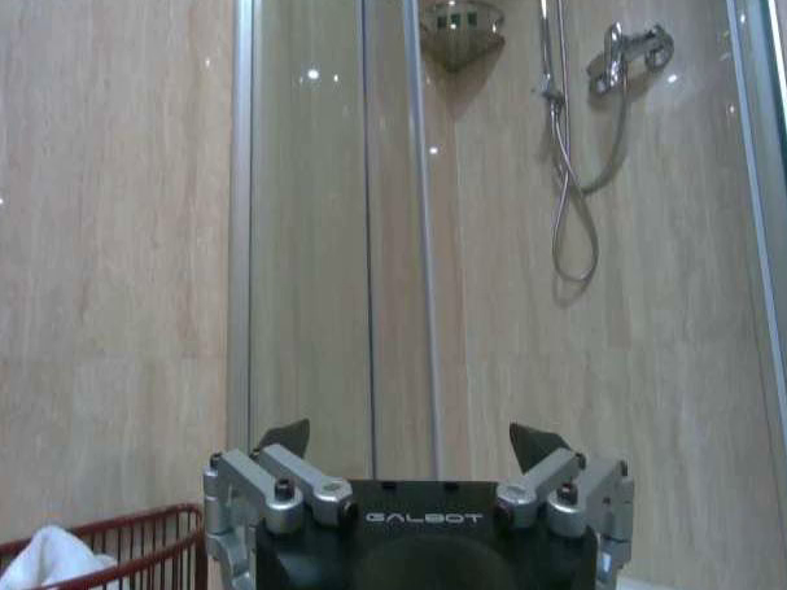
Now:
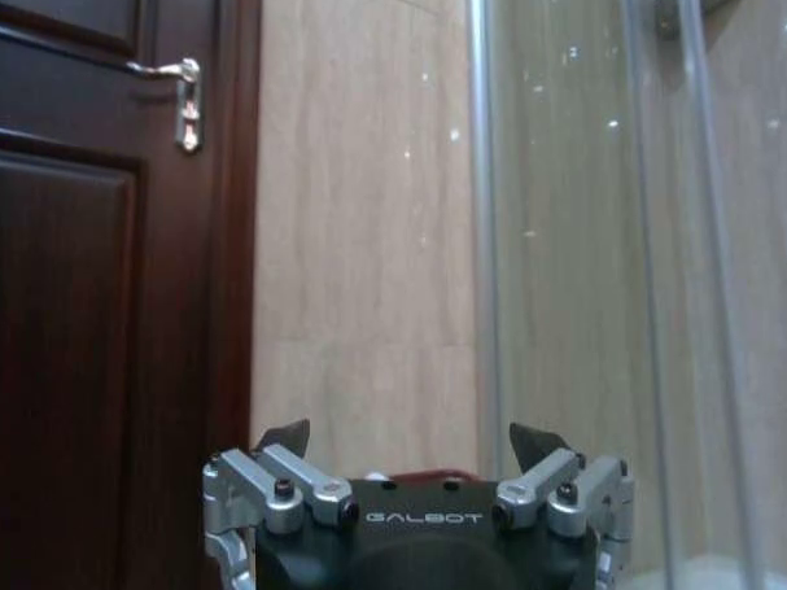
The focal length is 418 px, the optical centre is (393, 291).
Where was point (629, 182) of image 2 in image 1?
[359, 185]
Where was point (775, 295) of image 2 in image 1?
[523, 305]
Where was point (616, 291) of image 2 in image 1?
[346, 298]
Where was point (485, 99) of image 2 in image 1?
[249, 85]
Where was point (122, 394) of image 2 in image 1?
out of view
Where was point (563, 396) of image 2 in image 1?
[302, 409]
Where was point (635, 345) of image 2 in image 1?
[359, 355]
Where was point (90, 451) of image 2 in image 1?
out of view
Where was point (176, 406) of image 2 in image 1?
out of view
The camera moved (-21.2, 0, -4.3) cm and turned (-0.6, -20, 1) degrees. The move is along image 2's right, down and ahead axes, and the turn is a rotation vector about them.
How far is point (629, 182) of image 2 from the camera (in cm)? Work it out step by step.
In image 1: (359, 185)
Lens distortion: small, but non-square pixels can throw off triangulation
Depth ≈ 68.0 cm
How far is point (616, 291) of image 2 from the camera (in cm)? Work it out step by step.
In image 1: (346, 298)
Lens distortion: small
Without the rotation = (346, 298) rotated by (0.6, 20, -1) degrees = (494, 293)
Disparity in x = 494 - 616 = -122 px
Pixels from centre = 494 - 393 = 101 px
Depth = (focal length * move right - pixels from centre * move ahead) / disparity = (418 * (-21.2) - 101 * (-4.3)) / (-122) = (-8861.6 - (-434.3)) / (-122) = -8427.3 / (-122) = 69.1 cm
